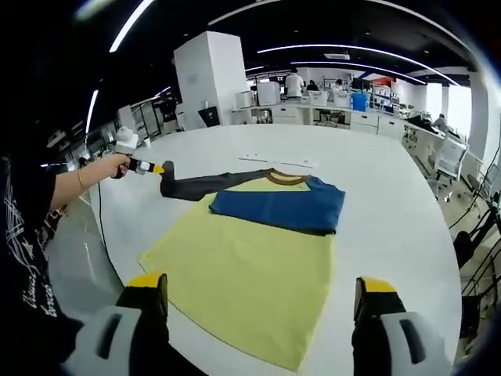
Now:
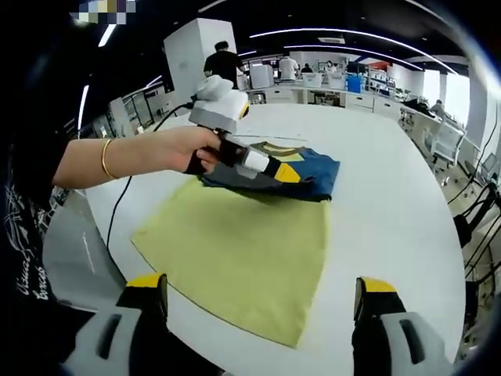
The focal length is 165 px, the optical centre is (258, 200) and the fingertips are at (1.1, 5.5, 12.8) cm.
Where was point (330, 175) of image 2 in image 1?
[336, 207]
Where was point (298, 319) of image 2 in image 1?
[300, 345]
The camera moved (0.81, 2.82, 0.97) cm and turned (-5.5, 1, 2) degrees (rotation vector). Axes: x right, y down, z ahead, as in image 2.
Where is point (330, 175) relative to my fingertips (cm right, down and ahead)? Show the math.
Same point in image 1: (336, 207)
Lens distortion: too large to triangulate
Depth by eye ~ 32.4 cm
Right of the camera ~ 15.3 cm
Down from the camera ~ -5.4 cm
From the fingertips = (right, down, depth) - fingertips = (15.3, -5.4, 32.4) - (1.1, 5.5, 12.8) = (14.2, -10.9, 19.6) cm
Is that point where the fingertips would close? no
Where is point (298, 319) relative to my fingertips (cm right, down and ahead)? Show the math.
Same point in image 1: (300, 345)
Lens distortion: too large to triangulate
Depth by eye ~ 15.2 cm
Right of the camera ~ 4.7 cm
Down from the camera ~ 13.9 cm
From the fingertips = (right, down, depth) - fingertips = (4.7, 13.9, 15.2) - (1.1, 5.5, 12.8) = (3.6, 8.4, 2.4) cm
Is that point where the fingertips would close? no
